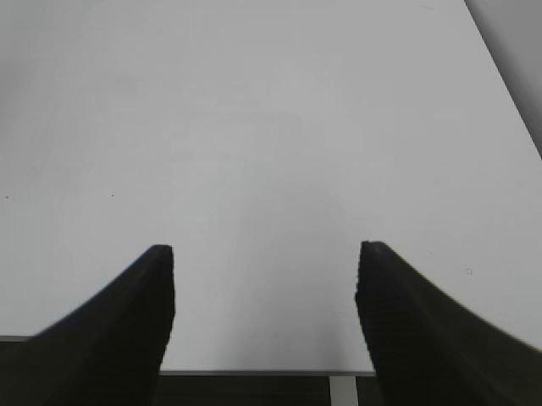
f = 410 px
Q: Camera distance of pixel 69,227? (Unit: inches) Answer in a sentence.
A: It's 14.9 in away.
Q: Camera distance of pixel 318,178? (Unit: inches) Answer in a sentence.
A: It's 16.8 in away.
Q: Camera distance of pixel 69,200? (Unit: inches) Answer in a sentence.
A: It's 15.6 in away.
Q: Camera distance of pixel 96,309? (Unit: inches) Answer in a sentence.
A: It's 3.3 in away.
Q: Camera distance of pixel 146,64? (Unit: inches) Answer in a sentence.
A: It's 20.5 in away.
